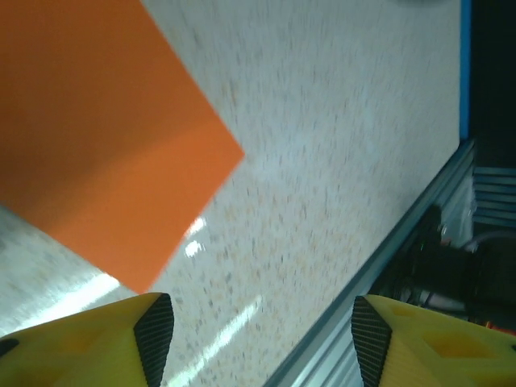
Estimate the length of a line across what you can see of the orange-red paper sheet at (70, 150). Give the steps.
Actual size: about 9.6 cm
Opposite edges: (23, 217), (157, 29)
Size in pixels = sqrt((157 - 23)^2 + (217 - 29)^2) = 231 px
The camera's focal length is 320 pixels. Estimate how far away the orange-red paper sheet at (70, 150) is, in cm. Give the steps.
Depth = focal length * actual size / size in pixels = 320 * 9.6 / 231 = 13.3 cm
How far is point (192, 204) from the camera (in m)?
0.166
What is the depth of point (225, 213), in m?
0.183
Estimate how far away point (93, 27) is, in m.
0.123
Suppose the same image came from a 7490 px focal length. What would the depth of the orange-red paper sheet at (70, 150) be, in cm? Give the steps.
Depth = focal length * actual size / size in pixels = 7490 * 9.6 / 231 = 311.3 cm
